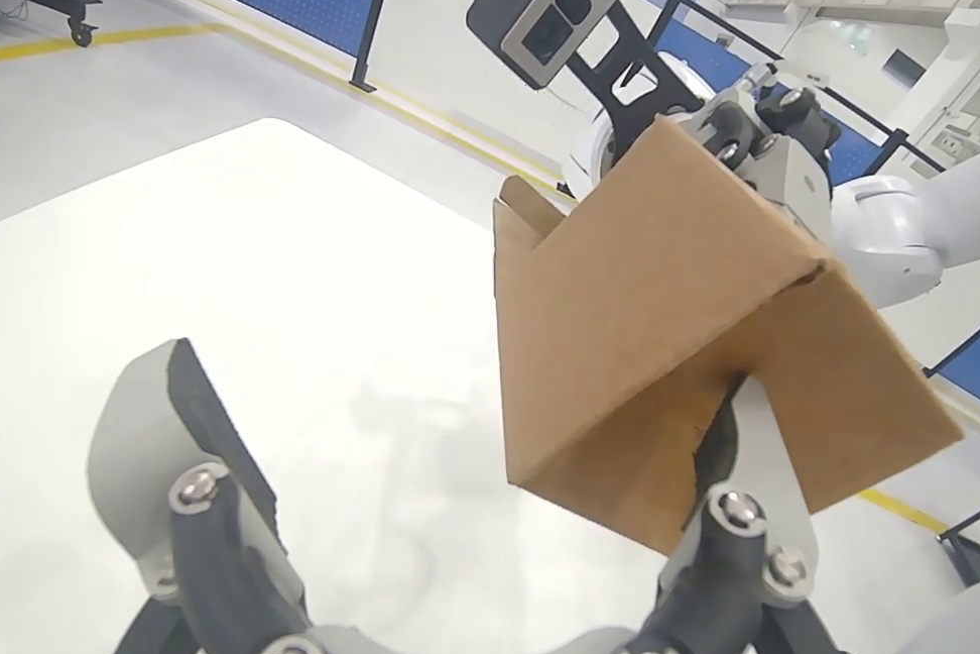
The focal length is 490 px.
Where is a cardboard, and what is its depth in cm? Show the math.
Pixel: (674, 283)
Endpoints: (503, 409), (845, 272)
Apparent span = √((845 - 503)² + (409 - 272)²) = 368 px
Physical span ≈ 8.1 cm
Distance = focal length × physical span / apparent span = 490 × 8.1 / 368 = 10.8 cm
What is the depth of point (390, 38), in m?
2.76
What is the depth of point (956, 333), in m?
3.09
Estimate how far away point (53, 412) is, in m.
0.27
